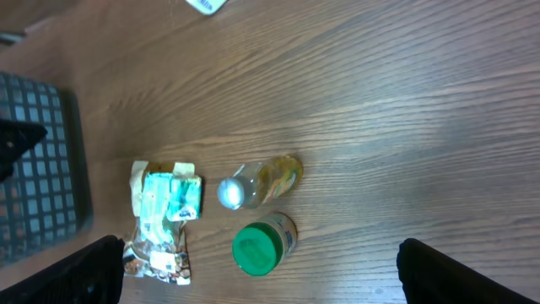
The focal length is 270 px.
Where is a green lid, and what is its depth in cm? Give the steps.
Location: (257, 246)
Opposite edges: (239, 267), (275, 231)
Apparent size = √((275 − 239)² + (267 − 231)²) = 51 px
True size ≈ 6.9 cm
Distance = focal length × true size / apparent size = 270 × 6.9 / 51 = 36.5 cm
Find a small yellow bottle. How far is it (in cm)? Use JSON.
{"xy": [267, 178], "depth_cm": 30.3}
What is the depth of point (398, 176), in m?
0.355
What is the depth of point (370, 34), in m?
0.362
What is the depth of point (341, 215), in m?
0.388
